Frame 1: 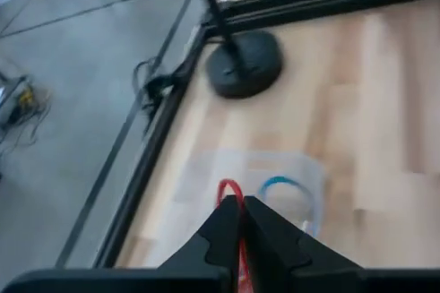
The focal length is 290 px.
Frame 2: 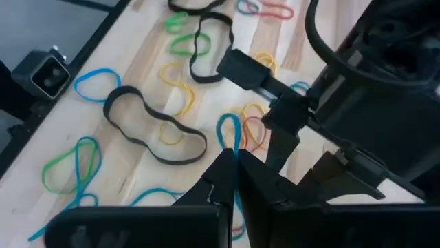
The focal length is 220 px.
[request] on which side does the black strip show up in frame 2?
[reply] left
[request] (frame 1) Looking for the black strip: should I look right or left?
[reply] left
